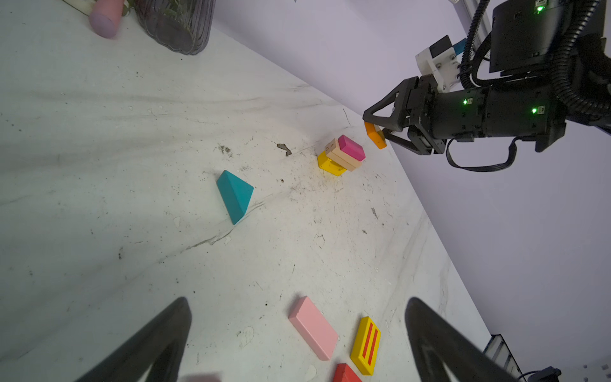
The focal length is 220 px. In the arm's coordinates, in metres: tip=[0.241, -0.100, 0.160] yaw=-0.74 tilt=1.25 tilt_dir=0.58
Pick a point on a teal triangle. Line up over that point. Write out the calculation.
Teal triangle: pixel (235, 196)
Spot straight below the gripper: (195, 349)
Gap right in the image ≈ -0.004 m
Gap up in the image ≈ 0.135 m
Image right, in the arm's axes = (cos(yaw), sin(yaw)) = (cos(-0.74), sin(-0.74)) = (0.738, -0.674)
Image up, in the arm's axes = (-sin(yaw), cos(yaw)) = (0.674, 0.738)
Move = gap right × image right + gap up × image up = -0.004 × (0.738, -0.674) + 0.135 × (0.674, 0.738) = (0.088, 0.102) m
Goal = tip + move = (0.241, -0.100) + (0.088, 0.102) = (0.329, 0.002) m
Distance to move = √(0.088² + 0.102²) = 0.135 m
Lined up before moving (within 0.02 m)? 0.135 ≥ 0.02, so no
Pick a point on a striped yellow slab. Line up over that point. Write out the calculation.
Striped yellow slab: pixel (366, 345)
Spot straight below the gripper: (195, 349)
Gap right in the image ≈ 0.209 m
Gap up in the image ≈ 0.012 m
Image right, in the arm's axes = (cos(yaw), sin(yaw)) = (cos(-0.74), sin(-0.74)) = (0.738, -0.674)
Image up, in the arm's axes = (-sin(yaw), cos(yaw)) = (0.674, 0.738)
Move = gap right × image right + gap up × image up = 0.209 × (0.738, -0.674) + 0.012 × (0.674, 0.738) = (0.162, -0.132) m
Goal = tip + move = (0.241, -0.100) + (0.162, -0.132) = (0.403, -0.232) m
Distance to move = √(0.162² + (-0.132)²) = 0.209 m
Lined up before moving (within 0.02 m)? 0.209 ≥ 0.02, so no
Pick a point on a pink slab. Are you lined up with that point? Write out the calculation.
Pink slab: pixel (313, 327)
Spot straight below the gripper: (195, 349)
Gap right in the image ≈ 0.120 m
Gap up in the image ≈ 0.024 m
Image right, in the arm's axes = (cos(yaw), sin(yaw)) = (cos(-0.74), sin(-0.74)) = (0.738, -0.674)
Image up, in the arm's axes = (-sin(yaw), cos(yaw)) = (0.674, 0.738)
Move = gap right × image right + gap up × image up = 0.120 × (0.738, -0.674) + 0.024 × (0.674, 0.738) = (0.105, -0.063) m
Goal = tip + move = (0.241, -0.100) + (0.105, -0.063) = (0.346, -0.163) m
Distance to move = √(0.105² + (-0.063)²) = 0.122 m
Lined up (within 0.02 m)? 0.122 ≥ 0.02, so no
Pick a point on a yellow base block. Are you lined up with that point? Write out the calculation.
Yellow base block: pixel (330, 164)
Spot straight below the gripper: (195, 349)
Gap right in the image ≈ 0.173 m
Gap up in the image ≈ 0.297 m
Image right, in the arm's axes = (cos(yaw), sin(yaw)) = (cos(-0.74), sin(-0.74)) = (0.738, -0.674)
Image up, in the arm's axes = (-sin(yaw), cos(yaw)) = (0.674, 0.738)
Move = gap right × image right + gap up × image up = 0.173 × (0.738, -0.674) + 0.297 × (0.674, 0.738) = (0.328, 0.103) m
Goal = tip + move = (0.241, -0.100) + (0.328, 0.103) = (0.569, 0.003) m
Distance to move = √(0.328² + 0.103²) = 0.344 m
Lined up (within 0.02 m)? 0.344 ≥ 0.02, so no
